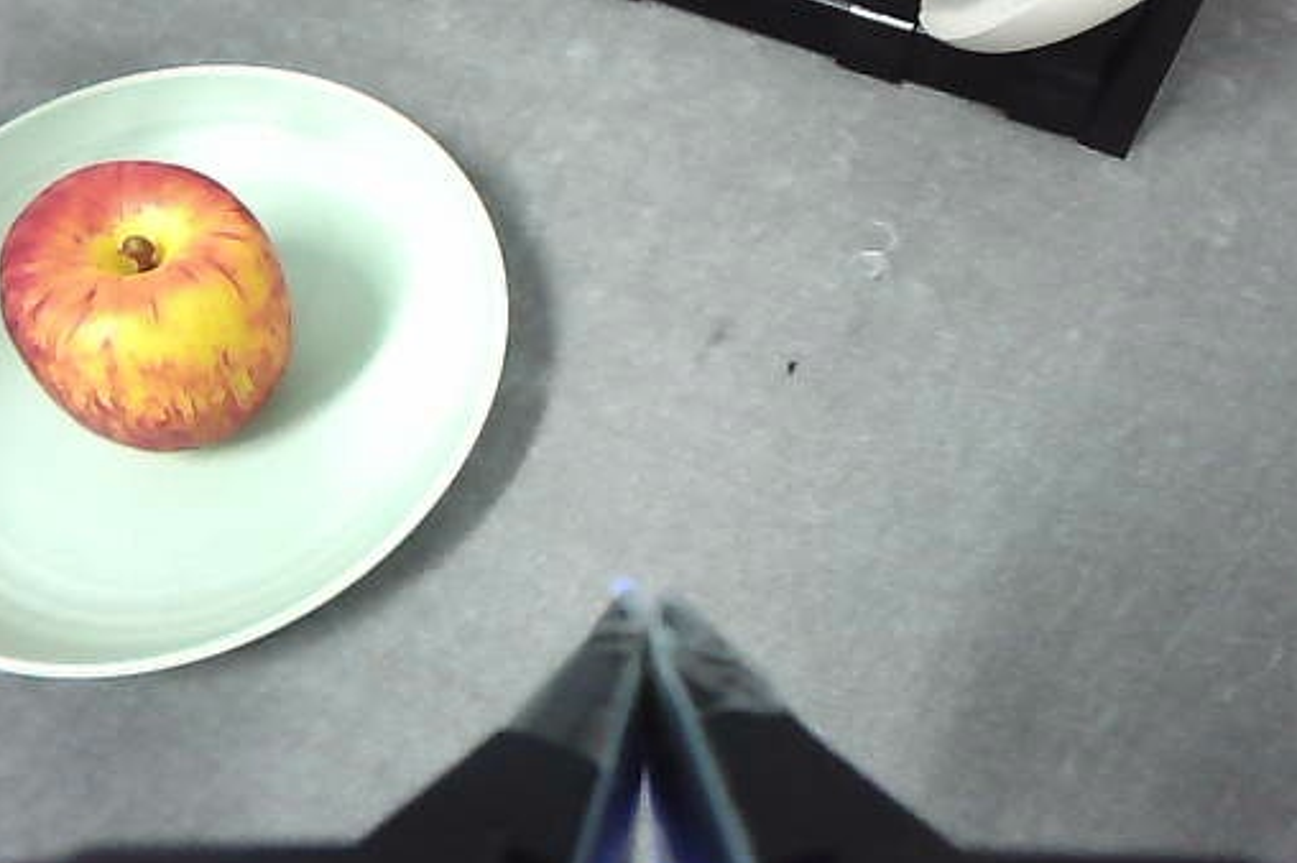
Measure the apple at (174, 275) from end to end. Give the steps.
Physical span: about 6.8 cm
Opposite edges: (52, 397), (244, 206)
Span in the image = sqrt((244 - 52)^2 + (397 - 206)^2) = 271 px
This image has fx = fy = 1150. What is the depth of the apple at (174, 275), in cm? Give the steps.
Depth = focal length * physical span / span in the image = 1150 * 6.8 / 271 = 28.9 cm
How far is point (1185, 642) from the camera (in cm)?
30.8
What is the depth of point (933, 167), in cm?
38.2
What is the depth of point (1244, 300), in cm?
35.5
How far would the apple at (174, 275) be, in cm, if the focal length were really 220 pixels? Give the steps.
Depth = focal length * physical span / span in the image = 220 * 6.8 / 271 = 5.5 cm
